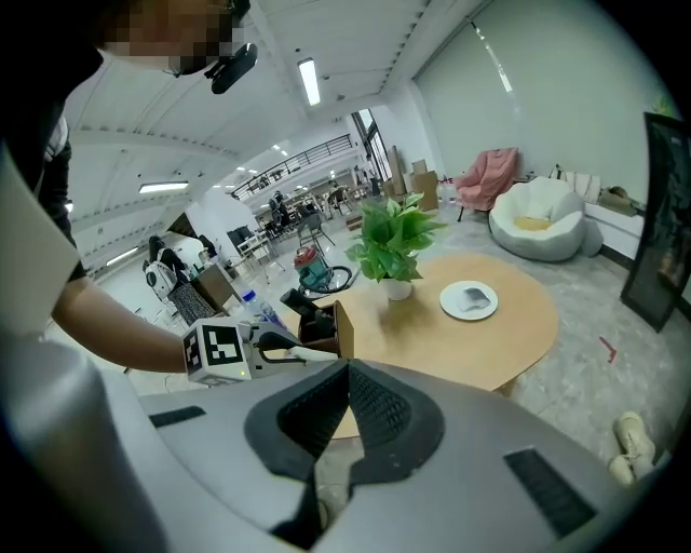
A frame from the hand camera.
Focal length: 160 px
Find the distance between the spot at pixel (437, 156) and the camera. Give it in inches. 93.7in
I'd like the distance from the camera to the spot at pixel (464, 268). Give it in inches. 19.2in
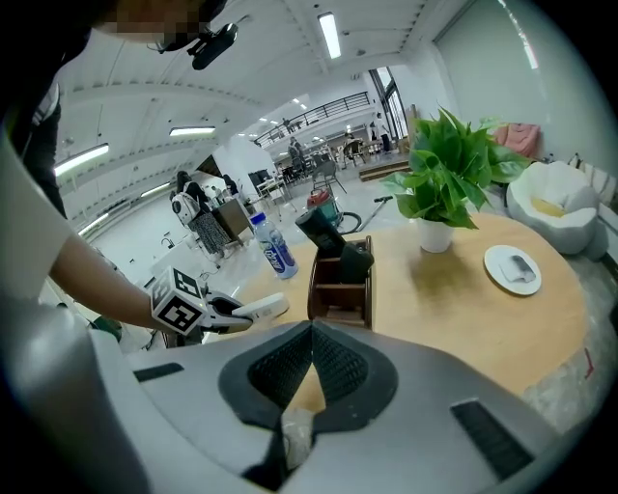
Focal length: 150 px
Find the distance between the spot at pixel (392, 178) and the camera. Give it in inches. 11.4in
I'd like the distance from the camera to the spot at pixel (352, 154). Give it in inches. 134.4in
